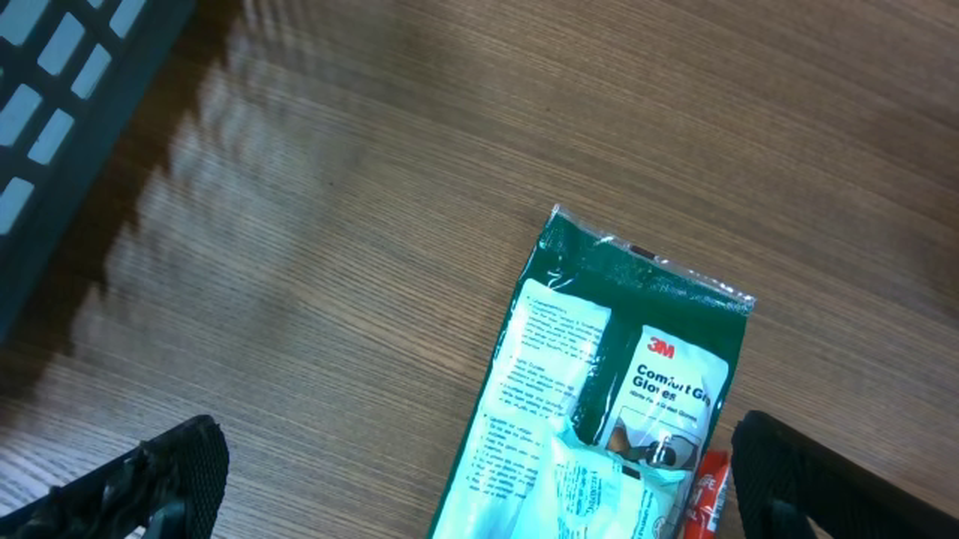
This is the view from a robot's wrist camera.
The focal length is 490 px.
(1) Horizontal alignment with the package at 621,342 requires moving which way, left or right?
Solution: right
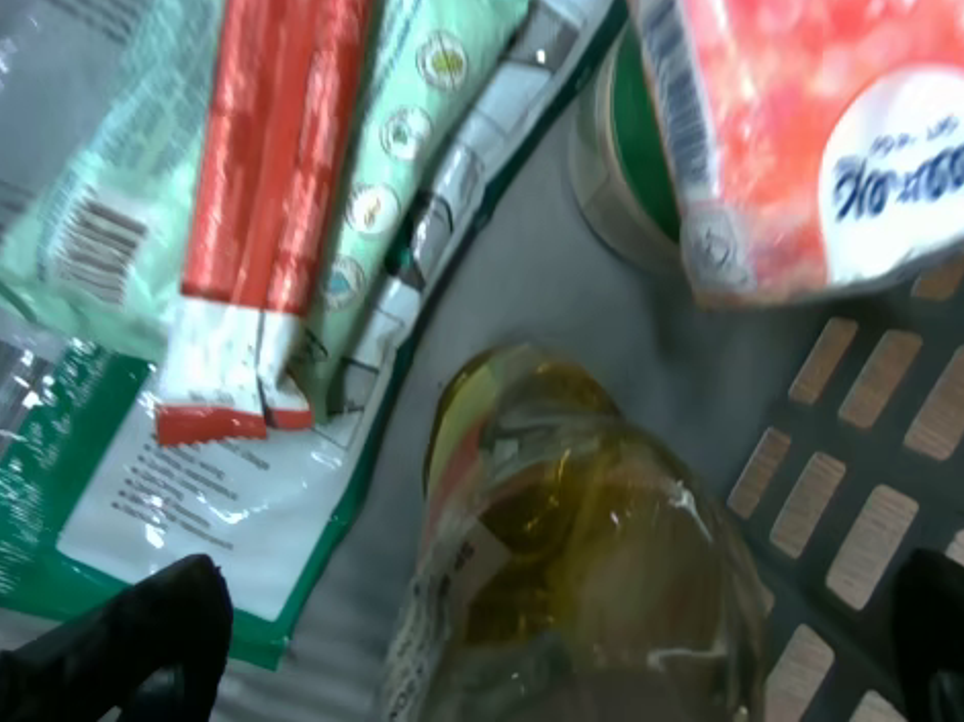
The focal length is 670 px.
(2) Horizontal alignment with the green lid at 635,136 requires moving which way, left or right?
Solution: right
